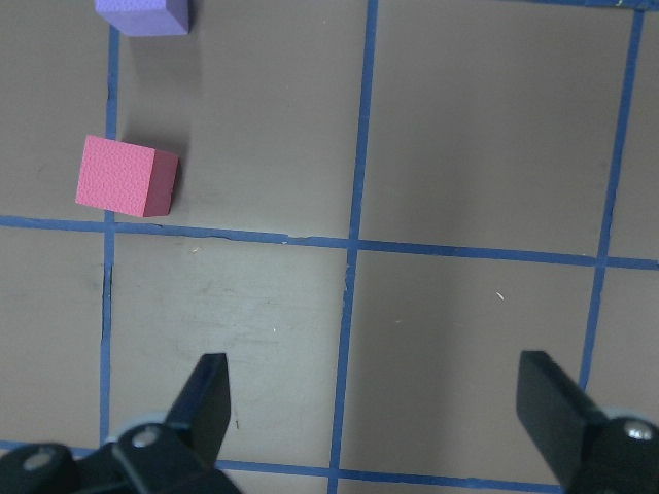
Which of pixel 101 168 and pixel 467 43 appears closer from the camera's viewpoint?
pixel 101 168

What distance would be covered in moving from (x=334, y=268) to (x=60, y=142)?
0.291m

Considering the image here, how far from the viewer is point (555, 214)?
46.3 cm

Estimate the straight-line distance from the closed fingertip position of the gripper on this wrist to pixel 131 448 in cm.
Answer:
8.3

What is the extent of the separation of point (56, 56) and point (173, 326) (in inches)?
11.11

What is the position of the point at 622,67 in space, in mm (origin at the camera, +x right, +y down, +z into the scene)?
(265, -166, 447)

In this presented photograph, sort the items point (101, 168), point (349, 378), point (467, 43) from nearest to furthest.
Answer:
1. point (101, 168)
2. point (467, 43)
3. point (349, 378)

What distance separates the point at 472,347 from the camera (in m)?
0.478

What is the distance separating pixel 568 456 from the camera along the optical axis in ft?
0.365

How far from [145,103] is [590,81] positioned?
42.0 cm

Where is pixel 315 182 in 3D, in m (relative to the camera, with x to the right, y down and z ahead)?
(-0.022, -0.060, 0.464)

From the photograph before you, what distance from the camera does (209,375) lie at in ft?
0.418

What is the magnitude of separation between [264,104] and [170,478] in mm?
415

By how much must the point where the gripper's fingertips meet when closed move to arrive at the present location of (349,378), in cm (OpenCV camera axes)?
(0.0, 9.5, 32.4)

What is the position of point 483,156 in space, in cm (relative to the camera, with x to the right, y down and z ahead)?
(13.8, -8.4, 45.8)

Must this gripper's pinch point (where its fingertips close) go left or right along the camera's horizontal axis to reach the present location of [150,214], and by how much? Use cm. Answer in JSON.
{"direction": "left", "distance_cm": 17.7}

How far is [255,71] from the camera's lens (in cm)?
45.4

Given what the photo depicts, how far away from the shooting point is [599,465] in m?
0.086

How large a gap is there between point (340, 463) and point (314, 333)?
5.47 inches

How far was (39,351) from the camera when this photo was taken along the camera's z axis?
487 mm

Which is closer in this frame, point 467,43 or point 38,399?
point 467,43

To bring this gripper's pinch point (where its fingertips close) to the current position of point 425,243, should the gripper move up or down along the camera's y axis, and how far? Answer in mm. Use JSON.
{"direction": "up", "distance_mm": 41}

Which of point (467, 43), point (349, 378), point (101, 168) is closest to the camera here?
point (101, 168)

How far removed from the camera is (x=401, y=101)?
1.491 ft

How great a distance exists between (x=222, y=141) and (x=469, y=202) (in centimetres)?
24.3

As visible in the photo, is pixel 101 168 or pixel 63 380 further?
pixel 63 380

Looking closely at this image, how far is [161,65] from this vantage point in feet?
1.490
